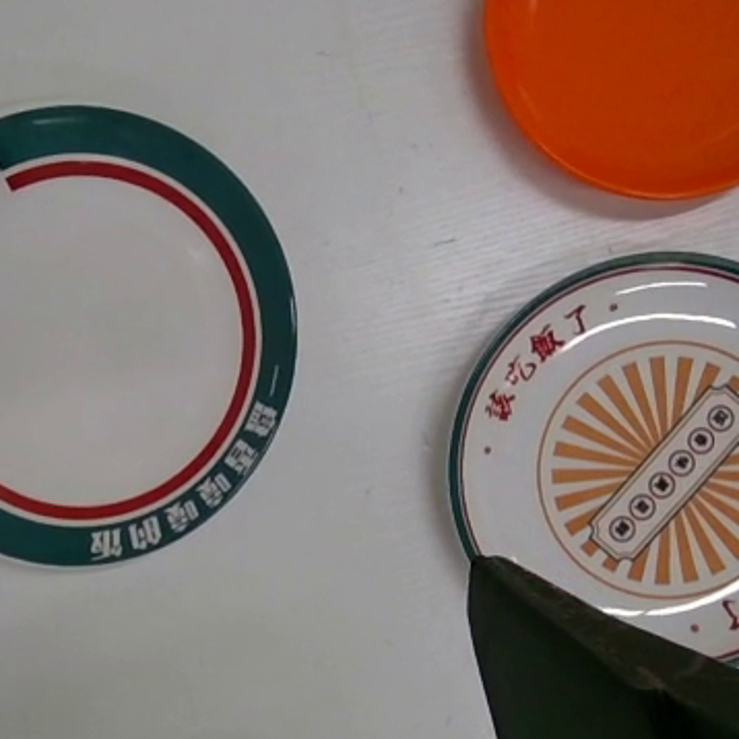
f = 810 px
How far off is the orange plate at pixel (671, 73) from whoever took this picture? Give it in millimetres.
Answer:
341
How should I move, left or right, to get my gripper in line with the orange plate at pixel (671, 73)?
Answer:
right
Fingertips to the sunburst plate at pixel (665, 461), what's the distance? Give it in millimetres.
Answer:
275
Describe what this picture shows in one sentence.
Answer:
Three round dishes, one plain orange and two white with decorated rims and Chinese characters, sit on a white surface, with a dark gripper part at the bottom edge.
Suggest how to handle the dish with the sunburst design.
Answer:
Grip it gently by the rim.
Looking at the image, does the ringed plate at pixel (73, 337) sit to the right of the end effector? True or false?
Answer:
False.
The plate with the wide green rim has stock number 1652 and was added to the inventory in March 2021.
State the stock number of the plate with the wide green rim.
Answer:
Its stock number is 1652.
